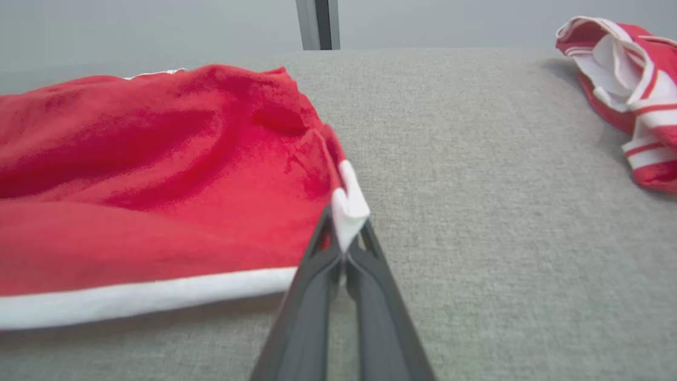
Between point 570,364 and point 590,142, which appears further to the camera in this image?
point 590,142

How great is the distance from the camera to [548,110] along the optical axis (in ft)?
0.633

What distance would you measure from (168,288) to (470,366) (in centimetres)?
10.4

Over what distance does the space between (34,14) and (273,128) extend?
0.839m

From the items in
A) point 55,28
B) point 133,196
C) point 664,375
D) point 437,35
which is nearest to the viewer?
point 664,375

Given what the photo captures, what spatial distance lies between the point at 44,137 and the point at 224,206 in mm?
86

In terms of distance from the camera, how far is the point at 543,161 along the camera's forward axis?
0.157m

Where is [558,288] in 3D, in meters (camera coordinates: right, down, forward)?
(0.084, 0.037, 0.108)

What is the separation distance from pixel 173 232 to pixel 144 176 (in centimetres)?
4.5

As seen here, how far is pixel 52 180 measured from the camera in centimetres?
14.0

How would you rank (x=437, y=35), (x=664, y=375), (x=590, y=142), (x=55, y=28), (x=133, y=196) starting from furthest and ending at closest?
(x=55, y=28)
(x=437, y=35)
(x=590, y=142)
(x=133, y=196)
(x=664, y=375)

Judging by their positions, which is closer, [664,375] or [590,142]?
[664,375]

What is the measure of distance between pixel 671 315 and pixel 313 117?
0.176 m

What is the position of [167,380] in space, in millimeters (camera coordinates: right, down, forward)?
(-56, 62, 95)

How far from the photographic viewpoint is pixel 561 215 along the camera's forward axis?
0.131 metres

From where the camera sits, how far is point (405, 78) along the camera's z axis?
9.49 inches

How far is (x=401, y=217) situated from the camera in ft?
0.442

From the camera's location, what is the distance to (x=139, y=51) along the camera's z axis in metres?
0.657

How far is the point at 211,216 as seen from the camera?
13.6 centimetres

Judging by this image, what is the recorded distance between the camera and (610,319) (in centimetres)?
9.9

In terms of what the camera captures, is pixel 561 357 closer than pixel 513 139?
Yes

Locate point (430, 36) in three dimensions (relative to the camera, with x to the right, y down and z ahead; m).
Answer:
(0.182, -0.303, 0.577)

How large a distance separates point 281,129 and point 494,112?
14.1cm
